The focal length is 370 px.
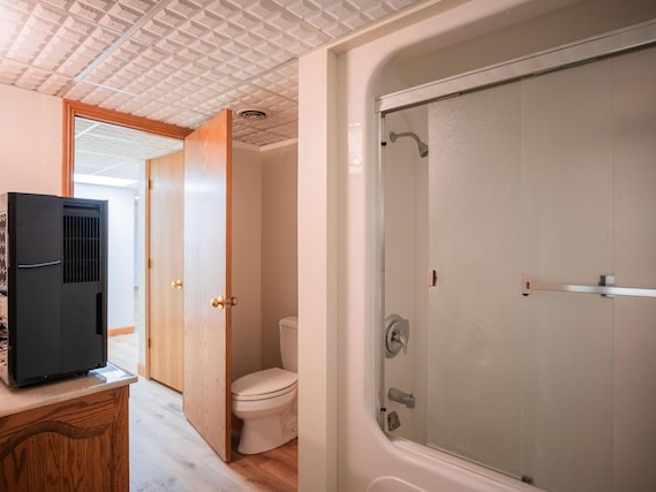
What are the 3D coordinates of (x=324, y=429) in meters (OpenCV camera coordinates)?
(-0.01, 0.79, 1.62)

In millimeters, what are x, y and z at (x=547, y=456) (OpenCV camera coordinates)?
(997, 960, 1708)

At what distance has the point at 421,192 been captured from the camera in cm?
203

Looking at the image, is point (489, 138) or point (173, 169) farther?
point (173, 169)

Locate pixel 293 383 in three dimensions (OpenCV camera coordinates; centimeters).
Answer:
(-23, 90, 247)

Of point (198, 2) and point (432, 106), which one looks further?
point (432, 106)

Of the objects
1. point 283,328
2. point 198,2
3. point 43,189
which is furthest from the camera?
point 283,328

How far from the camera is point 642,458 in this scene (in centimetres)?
151

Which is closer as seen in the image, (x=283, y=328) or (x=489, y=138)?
(x=489, y=138)

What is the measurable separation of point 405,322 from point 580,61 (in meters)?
1.31

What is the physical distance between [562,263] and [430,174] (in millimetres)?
735

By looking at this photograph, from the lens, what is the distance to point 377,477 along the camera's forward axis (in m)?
1.52

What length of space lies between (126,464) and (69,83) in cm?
188

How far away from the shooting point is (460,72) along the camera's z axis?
1.85 metres

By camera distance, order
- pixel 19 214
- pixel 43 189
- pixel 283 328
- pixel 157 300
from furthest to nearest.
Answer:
pixel 157 300 → pixel 283 328 → pixel 43 189 → pixel 19 214

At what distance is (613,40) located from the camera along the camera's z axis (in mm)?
1123

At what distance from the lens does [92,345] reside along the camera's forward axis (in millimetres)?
1232

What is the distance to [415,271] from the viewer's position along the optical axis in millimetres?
2074

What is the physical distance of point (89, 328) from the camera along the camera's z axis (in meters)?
1.22

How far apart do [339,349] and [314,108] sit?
1082 millimetres

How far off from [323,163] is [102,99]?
150 cm

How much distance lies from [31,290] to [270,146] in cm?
233

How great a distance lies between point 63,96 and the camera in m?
2.13
